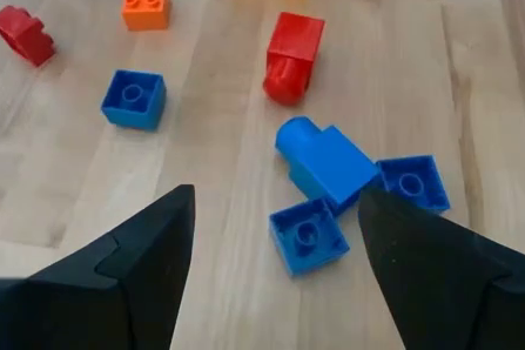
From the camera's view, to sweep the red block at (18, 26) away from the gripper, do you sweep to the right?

No

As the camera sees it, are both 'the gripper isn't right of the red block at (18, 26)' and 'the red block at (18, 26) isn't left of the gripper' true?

No

